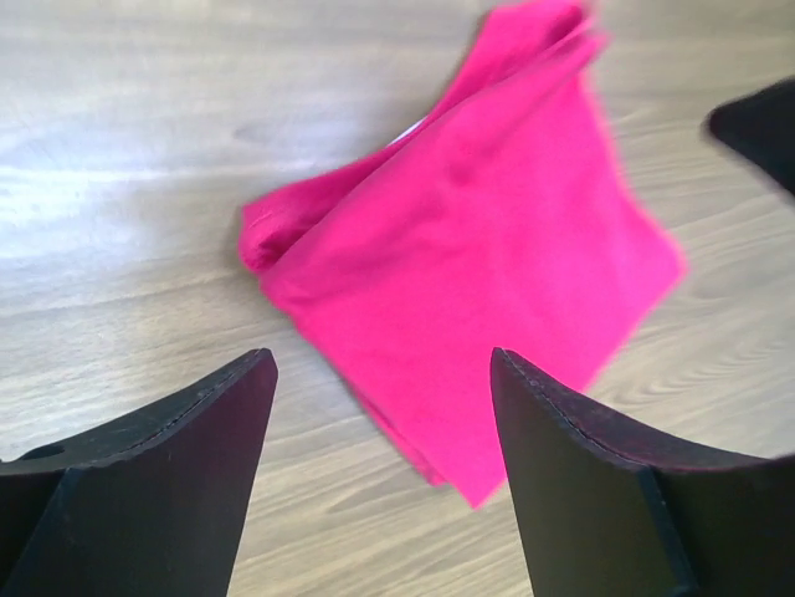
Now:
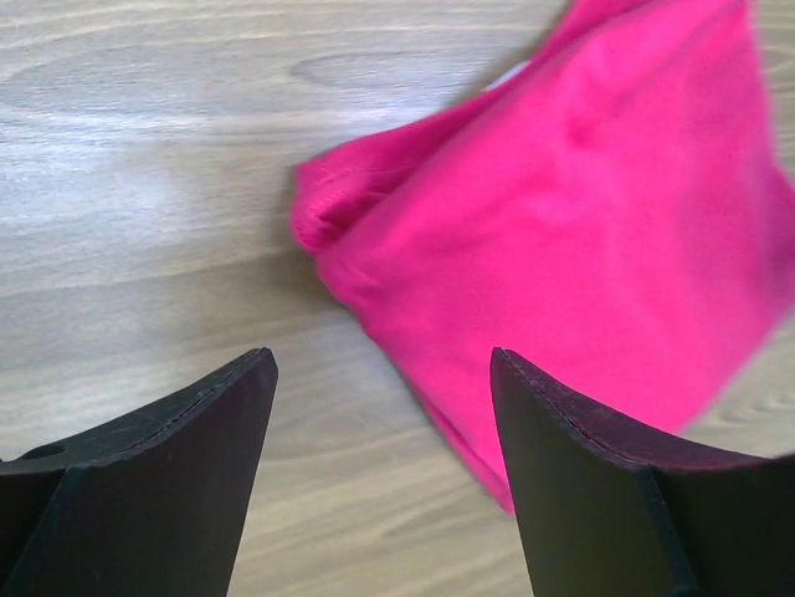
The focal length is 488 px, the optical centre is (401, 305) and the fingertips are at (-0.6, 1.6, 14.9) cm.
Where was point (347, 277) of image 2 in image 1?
[284, 291]
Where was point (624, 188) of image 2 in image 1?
[501, 216]
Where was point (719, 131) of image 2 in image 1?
[573, 170]
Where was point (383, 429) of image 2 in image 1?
[322, 418]
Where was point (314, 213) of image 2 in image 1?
[256, 242]
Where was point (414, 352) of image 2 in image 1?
[342, 351]
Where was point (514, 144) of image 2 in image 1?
[407, 186]
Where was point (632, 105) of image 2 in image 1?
[502, 153]
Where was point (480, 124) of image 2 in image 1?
[382, 172]
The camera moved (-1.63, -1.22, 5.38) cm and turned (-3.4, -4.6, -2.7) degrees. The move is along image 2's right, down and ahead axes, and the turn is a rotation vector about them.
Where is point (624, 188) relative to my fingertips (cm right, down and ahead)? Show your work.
Same point in image 1: (501, 216)
Lens distortion: small
Without the rotation = (501, 216) rotated by (3.4, 4.6, 2.7) degrees = (549, 189)
Disparity in x = 549 - 624 = -75 px
Pixels from centre = 549 - 401 = 148 px
Depth = (focal length * move right - pixels from centre * move ahead) / disparity = (488 * (-1.63) - 148 * 5.38) / (-75) = (-795.44 - 796.24) / (-75) = -1591.68 / (-75) = 21.2 cm
Right of the camera = (x - centre x) * depth / focal length = (624 - 401) * 21.2 / 488 = 9.7 cm
Down from the camera = (y - centre y) * depth / focal length = (188 - 305) * 21.2 / 488 = -5.1 cm
From the fingertips = (right, down, depth) - fingertips = (9.7, -5.1, 21.2) - (-0.6, 1.6, 14.9) = (10.3, -6.7, 6.3) cm
Between the fingers? no
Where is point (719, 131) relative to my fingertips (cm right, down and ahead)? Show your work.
Same point in image 1: (573, 170)
Lens distortion: small
Without the rotation = (573, 170) rotated by (3.4, 4.6, 2.7) degrees = (629, 143)
Disparity in x = 629 - 719 = -90 px
Pixels from centre = 629 - 401 = 228 px
Depth = (focal length * move right - pixels from centre * move ahead) / disparity = (488 * (-1.63) - 228 * 5.38) / (-90) = (-795.44 - 1226.64) / (-90) = -2022.08 / (-90) = 22.5 cm
Right of the camera: about 15.0 cm
Down from the camera: about -8.1 cm
From the fingertips = (right, down, depth) - fingertips = (15.0, -8.1, 22.5) - (-0.6, 1.6, 14.9) = (15.6, -9.7, 7.6) cm
Between the fingers? no
